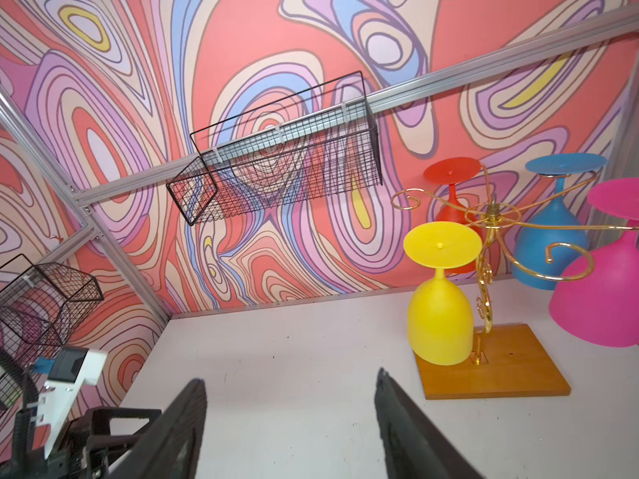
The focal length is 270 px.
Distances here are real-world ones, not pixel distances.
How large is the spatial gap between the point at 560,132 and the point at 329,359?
618 mm

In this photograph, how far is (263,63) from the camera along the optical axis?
517 millimetres

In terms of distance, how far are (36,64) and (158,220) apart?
0.41 metres

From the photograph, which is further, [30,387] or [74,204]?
[74,204]

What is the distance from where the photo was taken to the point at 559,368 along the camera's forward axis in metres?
0.52

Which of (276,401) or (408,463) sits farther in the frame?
(276,401)

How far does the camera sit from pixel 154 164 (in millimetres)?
632

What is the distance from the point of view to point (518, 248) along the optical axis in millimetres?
461

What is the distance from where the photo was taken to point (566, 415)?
18.50 inches

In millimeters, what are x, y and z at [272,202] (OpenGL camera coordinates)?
(-124, 89, -674)

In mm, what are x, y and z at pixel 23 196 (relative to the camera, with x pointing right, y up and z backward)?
(-721, 100, -565)

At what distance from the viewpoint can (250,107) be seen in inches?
22.02

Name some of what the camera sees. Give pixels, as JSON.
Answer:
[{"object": "yellow wine glass", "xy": [438, 319]}, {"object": "wine glass rack", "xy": [499, 369]}]

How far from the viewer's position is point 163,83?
1.768 feet

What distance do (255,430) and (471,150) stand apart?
2.279 feet

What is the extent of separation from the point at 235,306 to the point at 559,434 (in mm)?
776

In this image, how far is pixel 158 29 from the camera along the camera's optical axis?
0.49m
